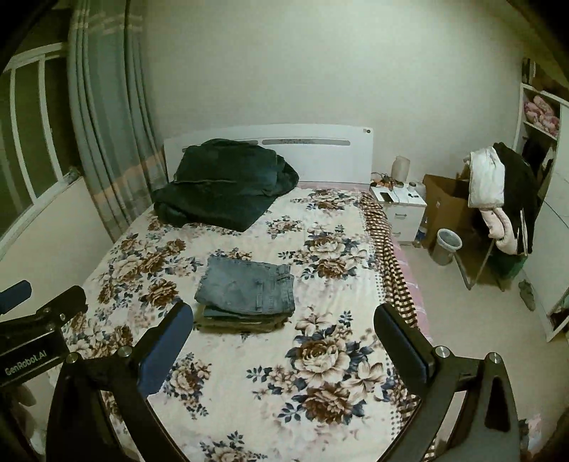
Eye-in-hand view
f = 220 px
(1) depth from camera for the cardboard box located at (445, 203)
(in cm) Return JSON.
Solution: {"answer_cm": 140.7}
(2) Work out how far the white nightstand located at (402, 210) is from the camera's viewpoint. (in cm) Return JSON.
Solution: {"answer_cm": 154.8}
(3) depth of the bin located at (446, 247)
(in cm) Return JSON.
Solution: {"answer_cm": 143.2}
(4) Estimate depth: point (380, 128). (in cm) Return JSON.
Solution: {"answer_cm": 149.8}
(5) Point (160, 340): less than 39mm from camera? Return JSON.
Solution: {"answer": false}
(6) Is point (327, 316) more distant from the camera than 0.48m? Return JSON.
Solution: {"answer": true}
